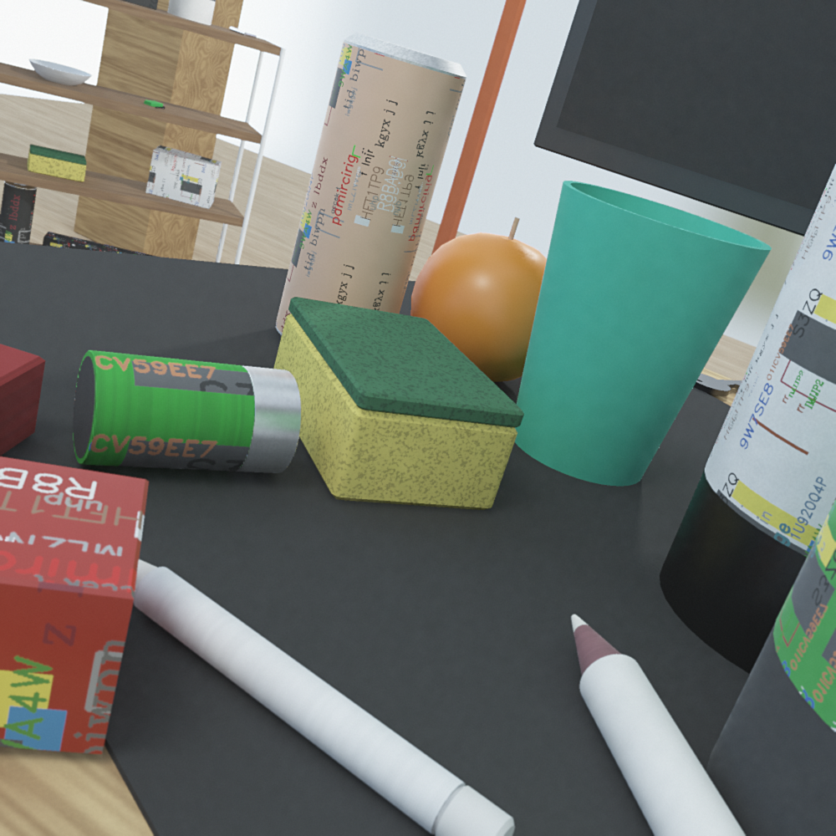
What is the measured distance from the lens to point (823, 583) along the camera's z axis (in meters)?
0.196

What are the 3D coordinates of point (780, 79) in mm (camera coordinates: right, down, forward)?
(159, -148, 420)

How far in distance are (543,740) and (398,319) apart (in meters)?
0.193

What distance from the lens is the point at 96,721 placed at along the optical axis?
177 millimetres

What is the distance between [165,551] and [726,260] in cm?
21.6

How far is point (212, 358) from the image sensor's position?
0.388 metres

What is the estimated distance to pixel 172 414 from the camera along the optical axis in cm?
27.3

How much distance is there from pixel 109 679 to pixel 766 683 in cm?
13.6

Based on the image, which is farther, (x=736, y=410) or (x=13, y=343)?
(x=13, y=343)

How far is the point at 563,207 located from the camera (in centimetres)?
36.3

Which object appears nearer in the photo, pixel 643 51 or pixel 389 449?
pixel 389 449

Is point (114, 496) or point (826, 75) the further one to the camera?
point (826, 75)

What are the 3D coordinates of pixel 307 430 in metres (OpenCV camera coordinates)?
(-0.038, 0.004, 0.330)

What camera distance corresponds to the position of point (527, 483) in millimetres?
360

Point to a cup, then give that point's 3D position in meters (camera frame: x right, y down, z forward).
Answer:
(624,328), at (0.076, -0.033, 0.350)

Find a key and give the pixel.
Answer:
(716,385)

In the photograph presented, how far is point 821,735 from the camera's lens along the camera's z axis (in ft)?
0.616

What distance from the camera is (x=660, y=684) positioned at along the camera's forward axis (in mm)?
259

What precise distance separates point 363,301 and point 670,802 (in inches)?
10.30
